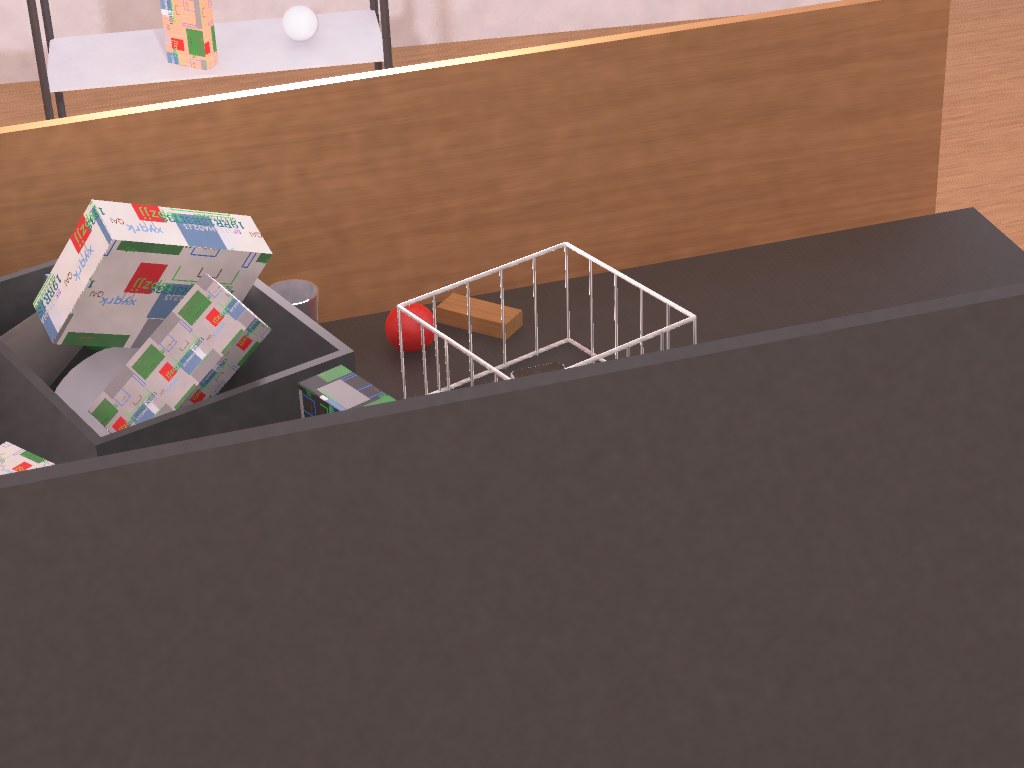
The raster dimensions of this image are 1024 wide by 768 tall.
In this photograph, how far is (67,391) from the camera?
94.10 inches

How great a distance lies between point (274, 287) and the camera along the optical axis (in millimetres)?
2657

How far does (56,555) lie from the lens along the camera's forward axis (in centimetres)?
174.7

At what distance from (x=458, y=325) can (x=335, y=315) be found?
24.9cm

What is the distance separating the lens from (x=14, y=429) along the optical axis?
91.76 inches

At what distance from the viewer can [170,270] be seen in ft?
7.51

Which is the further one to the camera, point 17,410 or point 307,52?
point 307,52

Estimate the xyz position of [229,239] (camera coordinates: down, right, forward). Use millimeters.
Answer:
(-158, -308, 2325)

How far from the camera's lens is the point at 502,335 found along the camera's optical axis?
262.3cm

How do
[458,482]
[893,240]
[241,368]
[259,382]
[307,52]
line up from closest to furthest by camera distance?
[458,482] < [259,382] < [241,368] < [893,240] < [307,52]

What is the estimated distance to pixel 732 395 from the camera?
6.138 ft

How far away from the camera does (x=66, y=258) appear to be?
89.33 inches

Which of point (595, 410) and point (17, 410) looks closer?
point (595, 410)

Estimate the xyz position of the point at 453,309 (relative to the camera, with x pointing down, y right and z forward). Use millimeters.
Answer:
(-96, -75, 2735)

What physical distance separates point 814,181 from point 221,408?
116.8 centimetres

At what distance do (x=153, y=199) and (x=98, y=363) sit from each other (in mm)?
398

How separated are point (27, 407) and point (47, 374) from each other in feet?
0.46
